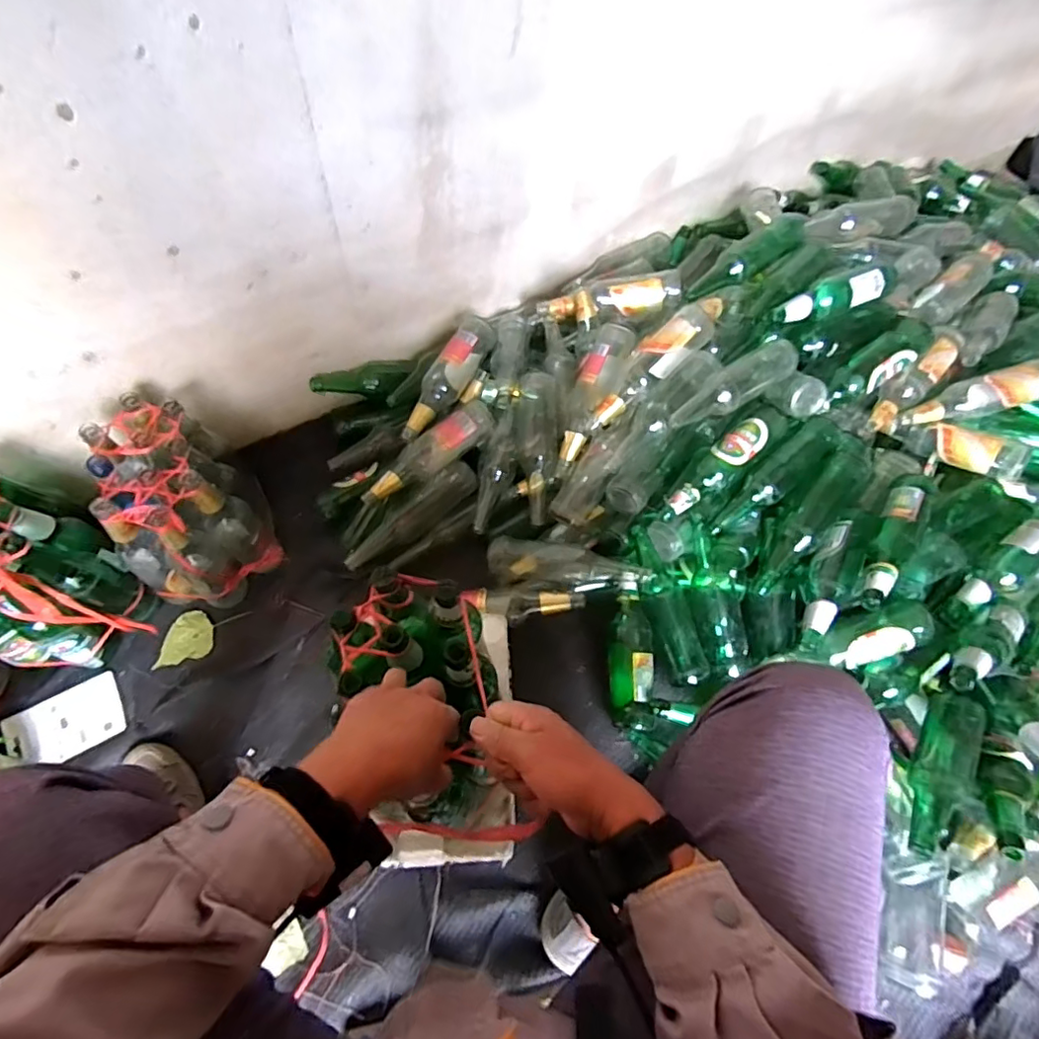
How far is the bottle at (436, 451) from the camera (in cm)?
96.7
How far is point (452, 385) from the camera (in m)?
0.977
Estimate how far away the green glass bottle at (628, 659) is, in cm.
90.4
